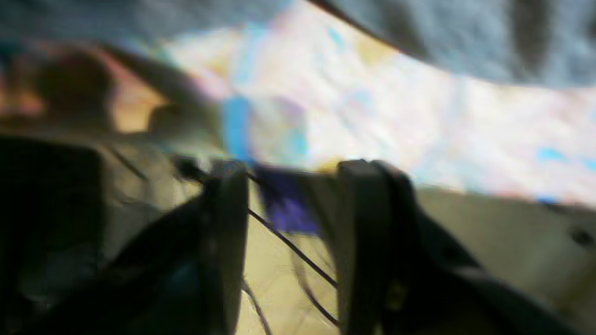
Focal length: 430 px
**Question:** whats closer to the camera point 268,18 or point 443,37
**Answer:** Point 268,18.

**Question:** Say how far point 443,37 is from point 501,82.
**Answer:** About 4 centimetres.

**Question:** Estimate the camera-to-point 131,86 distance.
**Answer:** About 12 centimetres.

